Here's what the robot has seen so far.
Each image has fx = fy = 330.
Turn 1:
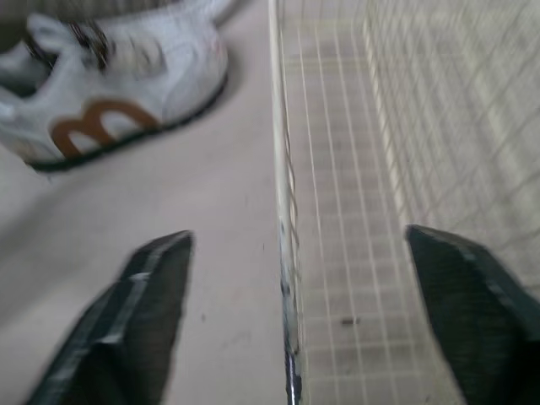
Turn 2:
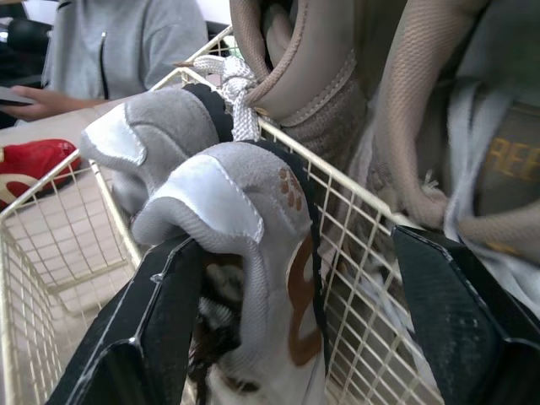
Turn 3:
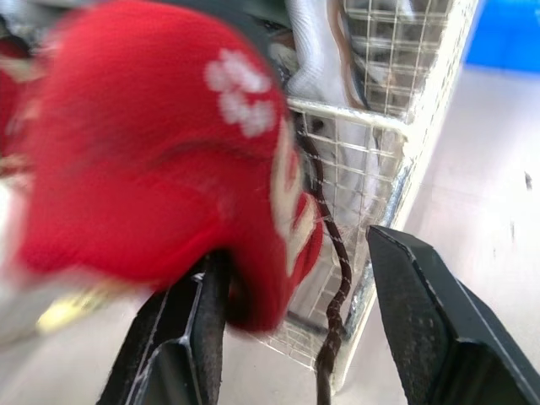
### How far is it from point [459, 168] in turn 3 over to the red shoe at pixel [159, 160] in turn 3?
About 264 mm.

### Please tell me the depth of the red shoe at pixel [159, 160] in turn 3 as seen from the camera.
About 60 mm.

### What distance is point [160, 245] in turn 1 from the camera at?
About 84 mm.

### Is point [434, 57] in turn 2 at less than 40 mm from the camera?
No.

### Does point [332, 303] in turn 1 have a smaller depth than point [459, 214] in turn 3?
Yes.

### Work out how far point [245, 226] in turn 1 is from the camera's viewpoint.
About 193 mm.

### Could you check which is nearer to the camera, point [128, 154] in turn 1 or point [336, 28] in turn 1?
Point [128, 154] in turn 1.

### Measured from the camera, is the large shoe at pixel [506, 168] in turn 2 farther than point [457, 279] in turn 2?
Yes.

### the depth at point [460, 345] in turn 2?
About 67 mm.

